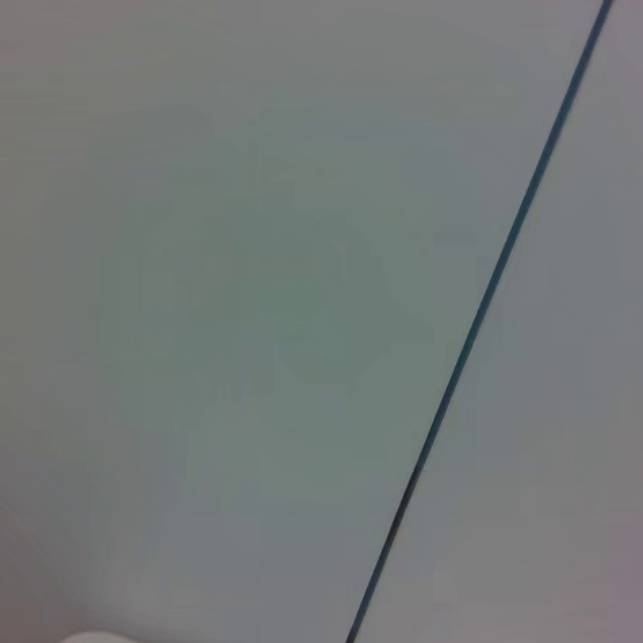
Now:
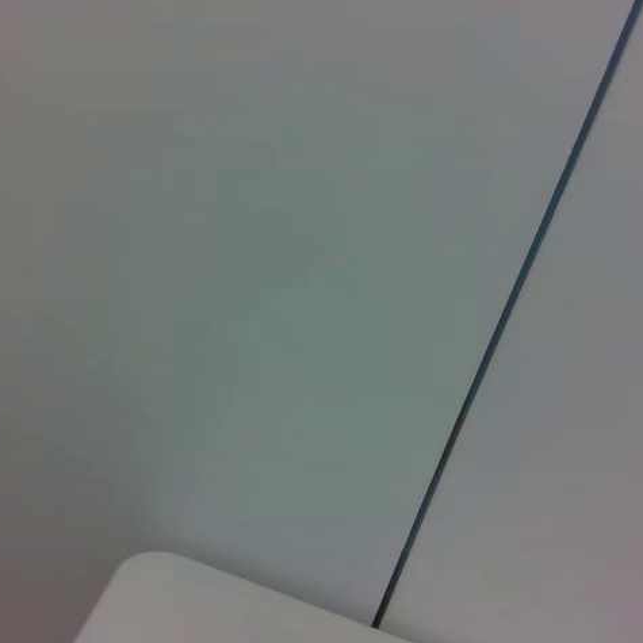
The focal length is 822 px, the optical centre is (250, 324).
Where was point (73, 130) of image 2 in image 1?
[10, 197]
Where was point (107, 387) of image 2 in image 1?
[44, 460]
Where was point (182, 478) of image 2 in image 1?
[121, 554]
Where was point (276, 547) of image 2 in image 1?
[220, 626]
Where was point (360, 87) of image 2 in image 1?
[300, 159]
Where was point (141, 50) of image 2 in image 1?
[79, 119]
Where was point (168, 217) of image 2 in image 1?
[107, 285]
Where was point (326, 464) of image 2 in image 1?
[271, 540]
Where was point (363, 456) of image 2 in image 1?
[309, 532]
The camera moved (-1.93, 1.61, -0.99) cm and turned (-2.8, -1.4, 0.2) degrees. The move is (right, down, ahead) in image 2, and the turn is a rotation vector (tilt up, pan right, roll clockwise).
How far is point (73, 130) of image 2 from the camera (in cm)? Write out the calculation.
In image 1: (10, 197)
Lens distortion: small
Without the rotation = (10, 197) rotated by (2.8, 1.4, -0.2) degrees = (29, 157)
Shift in x = 29 − 73 = -44 px
Pixels from centre = 29 − 250 = -221 px
Depth = (focal length × move right − pixels from centre × move ahead) / shift = (822 × (-1.93) − (-221) × (-0.99)) / (-44) = (-1586.46 − 218.79) / (-44) = -1805.25 / (-44) = 41.0 cm
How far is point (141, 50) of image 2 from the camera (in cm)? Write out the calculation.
In image 1: (79, 119)
Lens distortion: small
Without the rotation = (79, 119) rotated by (2.8, 1.4, -0.2) degrees = (97, 77)
Shift in x = 97 − 141 = -44 px
Pixels from centre = 97 − 250 = -153 px
Depth = (focal length × move right − pixels from centre × move ahead) / shift = (822 × (-1.93) − (-153) × (-0.99)) / (-44) = (-1586.46 − 151.47) / (-44) = -1737.93 / (-44) = 39.5 cm
